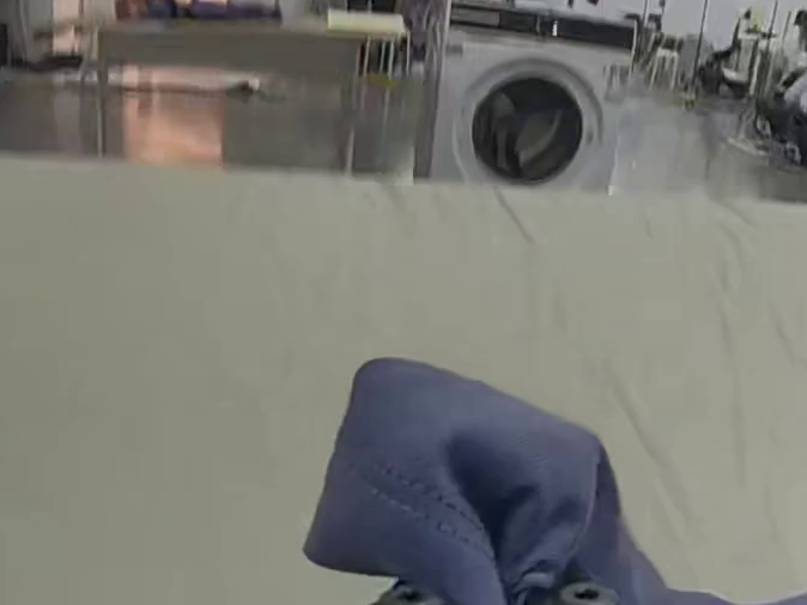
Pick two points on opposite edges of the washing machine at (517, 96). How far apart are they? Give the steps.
Real span ~ 59.4 cm
Opposite edges: (433, 82), (620, 115)
Span in pixels = sqrt((620 - 433)**2 + (115 - 82)**2) = 190 px
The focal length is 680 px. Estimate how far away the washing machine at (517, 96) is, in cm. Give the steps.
Depth = focal length * real span / span in pixels = 680 * 59.4 / 190 = 212.6 cm
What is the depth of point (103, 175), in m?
0.895
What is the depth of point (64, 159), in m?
0.936
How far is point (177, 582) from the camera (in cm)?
32.3
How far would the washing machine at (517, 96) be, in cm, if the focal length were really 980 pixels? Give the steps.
Depth = focal length * real span / span in pixels = 980 * 59.4 / 190 = 306.4 cm
